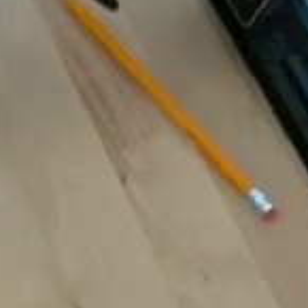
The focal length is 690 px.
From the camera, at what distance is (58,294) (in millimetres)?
357

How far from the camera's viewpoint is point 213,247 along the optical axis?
14.84 inches

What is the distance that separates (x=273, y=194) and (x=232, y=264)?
0.149 feet

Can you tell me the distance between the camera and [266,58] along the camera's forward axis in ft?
1.35

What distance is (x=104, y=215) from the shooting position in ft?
1.23

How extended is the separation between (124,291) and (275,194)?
9.8 cm

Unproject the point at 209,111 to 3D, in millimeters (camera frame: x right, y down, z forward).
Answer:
(29, -24, 402)

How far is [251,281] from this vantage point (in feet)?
1.23

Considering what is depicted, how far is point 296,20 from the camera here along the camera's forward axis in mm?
381

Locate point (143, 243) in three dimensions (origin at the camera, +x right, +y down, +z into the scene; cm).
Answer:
(-0.7, 4.8, 37.3)

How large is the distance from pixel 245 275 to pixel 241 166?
0.06 meters

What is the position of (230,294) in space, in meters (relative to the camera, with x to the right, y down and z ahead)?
(0.038, 0.073, 0.370)

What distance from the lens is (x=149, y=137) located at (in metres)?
0.39

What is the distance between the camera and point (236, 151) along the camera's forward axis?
0.40 meters

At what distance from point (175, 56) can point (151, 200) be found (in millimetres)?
88

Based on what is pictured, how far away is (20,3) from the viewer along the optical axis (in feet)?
1.34
